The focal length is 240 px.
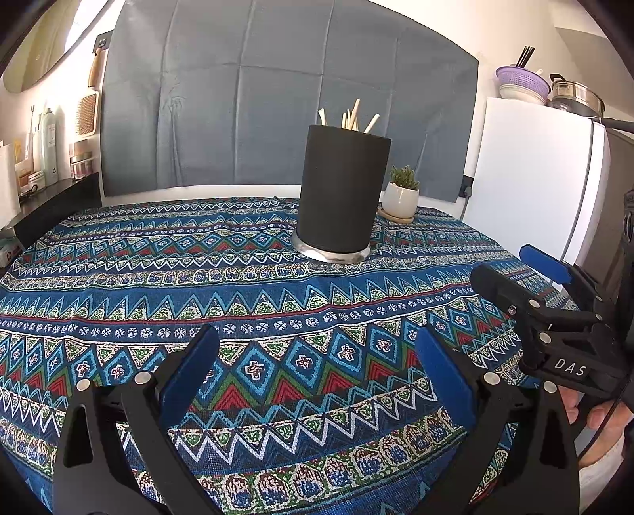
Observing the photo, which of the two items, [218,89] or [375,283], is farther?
[218,89]

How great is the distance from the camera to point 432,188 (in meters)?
0.756

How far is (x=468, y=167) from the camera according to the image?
0.760 metres

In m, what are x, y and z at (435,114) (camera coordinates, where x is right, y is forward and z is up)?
(0.385, 0.619, 0.462)

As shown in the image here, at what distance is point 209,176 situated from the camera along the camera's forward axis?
0.545 metres

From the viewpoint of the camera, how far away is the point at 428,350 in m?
0.095

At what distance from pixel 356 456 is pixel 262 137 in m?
0.612

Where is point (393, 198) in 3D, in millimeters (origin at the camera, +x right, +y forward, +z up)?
(163, 489, 127)

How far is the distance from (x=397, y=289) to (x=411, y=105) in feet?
2.014

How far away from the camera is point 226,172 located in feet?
1.816

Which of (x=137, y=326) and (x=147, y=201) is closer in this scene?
(x=137, y=326)

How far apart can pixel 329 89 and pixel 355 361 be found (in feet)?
1.998

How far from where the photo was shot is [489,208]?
73.5 centimetres

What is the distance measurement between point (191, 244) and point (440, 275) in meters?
0.344

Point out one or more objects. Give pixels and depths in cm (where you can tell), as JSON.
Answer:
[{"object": "white pot", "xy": [402, 196], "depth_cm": 47.6}, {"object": "white fridge", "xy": [531, 190]}, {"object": "tall black utensil holder", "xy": [342, 198], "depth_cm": 27.7}]

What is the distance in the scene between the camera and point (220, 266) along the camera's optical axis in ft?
0.879

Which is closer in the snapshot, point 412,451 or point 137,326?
point 412,451

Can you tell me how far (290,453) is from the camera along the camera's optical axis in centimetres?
10.6
